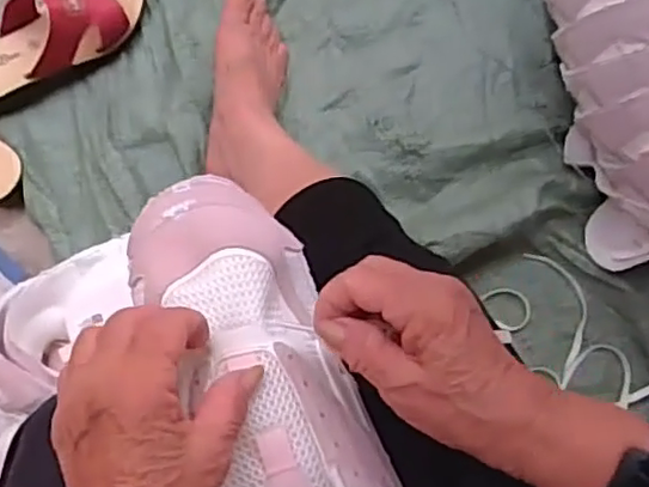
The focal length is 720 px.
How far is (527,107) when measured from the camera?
0.79 m

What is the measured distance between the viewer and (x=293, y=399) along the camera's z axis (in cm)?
35.5

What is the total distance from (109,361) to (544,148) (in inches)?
23.48

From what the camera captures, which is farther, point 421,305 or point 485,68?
point 485,68

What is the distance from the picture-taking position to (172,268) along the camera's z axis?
14.94 inches

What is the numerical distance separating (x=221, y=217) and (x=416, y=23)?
508 mm

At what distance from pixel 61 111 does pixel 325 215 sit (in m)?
0.39

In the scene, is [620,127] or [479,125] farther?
[479,125]

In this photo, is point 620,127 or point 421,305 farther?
point 620,127

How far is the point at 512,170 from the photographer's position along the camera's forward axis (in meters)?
0.76

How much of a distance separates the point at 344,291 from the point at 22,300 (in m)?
0.39

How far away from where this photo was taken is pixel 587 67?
702mm

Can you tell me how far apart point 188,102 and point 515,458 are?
57.6cm

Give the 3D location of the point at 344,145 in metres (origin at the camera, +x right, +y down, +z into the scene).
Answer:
(0.022, -0.102, 0.781)

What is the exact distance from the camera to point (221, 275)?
14.77 inches

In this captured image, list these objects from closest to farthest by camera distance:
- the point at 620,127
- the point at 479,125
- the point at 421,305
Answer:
the point at 421,305
the point at 620,127
the point at 479,125

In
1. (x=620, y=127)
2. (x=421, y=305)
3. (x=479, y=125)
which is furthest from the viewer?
(x=479, y=125)

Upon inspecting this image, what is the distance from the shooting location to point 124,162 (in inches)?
29.44

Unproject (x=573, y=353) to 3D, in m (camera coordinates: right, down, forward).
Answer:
(0.265, 0.119, 0.748)

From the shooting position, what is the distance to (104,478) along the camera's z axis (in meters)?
0.28

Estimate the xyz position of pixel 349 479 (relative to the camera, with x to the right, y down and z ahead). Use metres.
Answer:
(0.012, 0.114, 0.336)

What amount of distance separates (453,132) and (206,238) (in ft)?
1.49

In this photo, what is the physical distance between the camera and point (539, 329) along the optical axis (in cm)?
75.0
